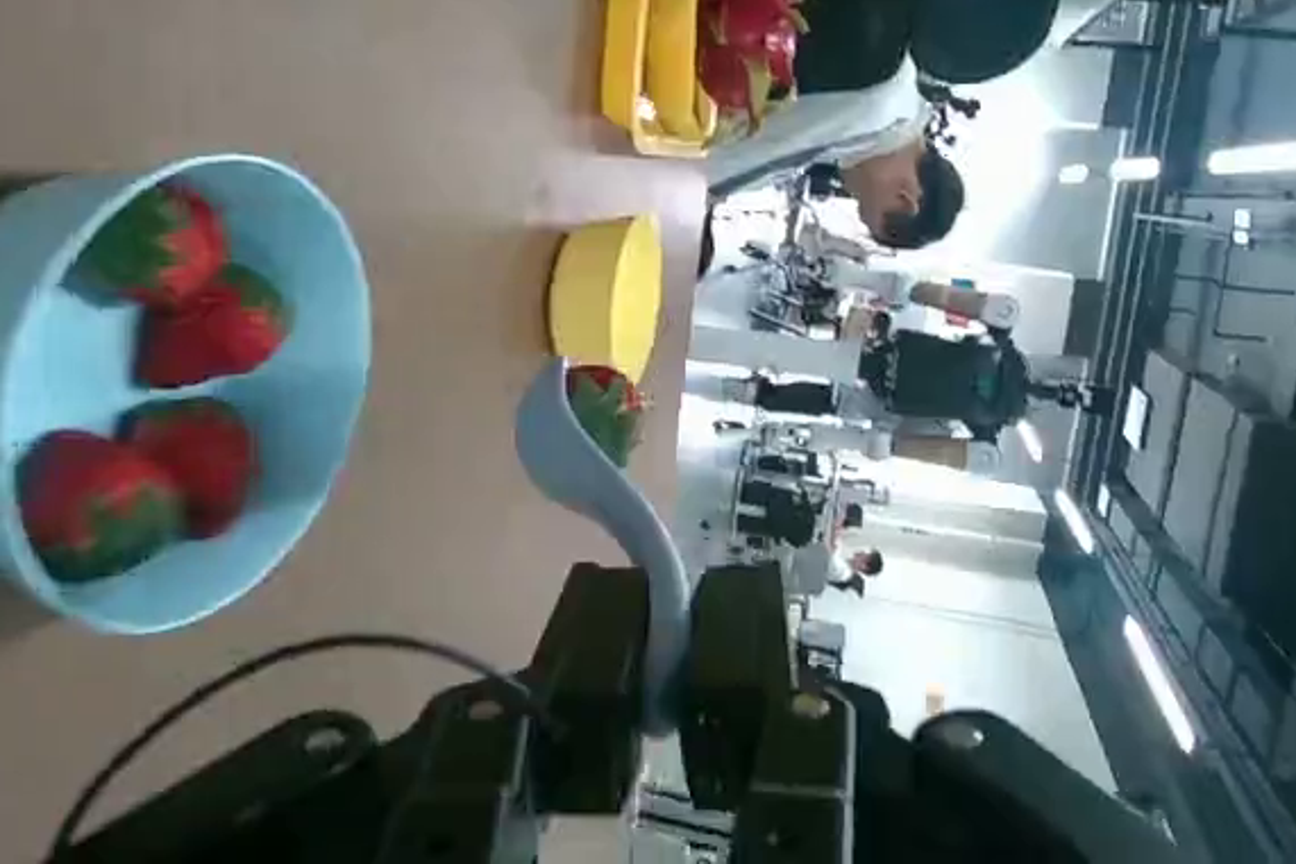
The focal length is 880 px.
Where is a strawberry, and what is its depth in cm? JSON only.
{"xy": [98, 506], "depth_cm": 20.7}
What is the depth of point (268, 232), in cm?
25.5
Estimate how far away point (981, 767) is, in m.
0.094
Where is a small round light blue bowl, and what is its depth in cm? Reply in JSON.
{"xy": [69, 348], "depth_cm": 22.0}
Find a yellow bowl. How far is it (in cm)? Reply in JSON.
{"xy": [607, 268], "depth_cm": 54.0}
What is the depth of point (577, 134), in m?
0.576
